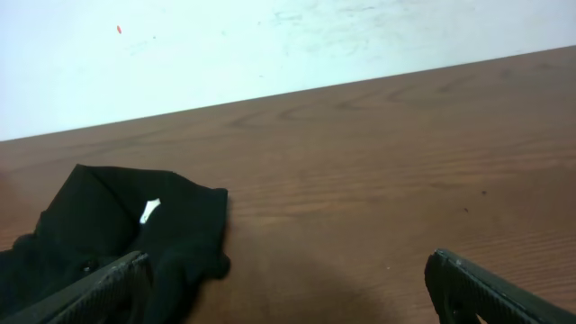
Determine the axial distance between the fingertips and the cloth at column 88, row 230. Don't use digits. fourteen centimetres
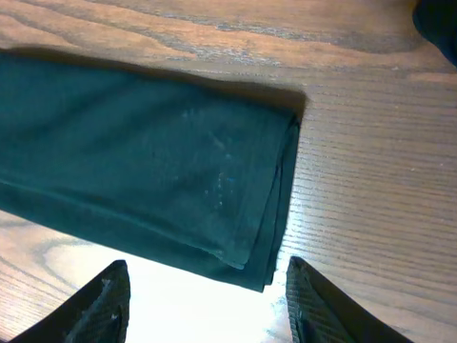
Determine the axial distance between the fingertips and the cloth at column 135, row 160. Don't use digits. seventeen centimetres
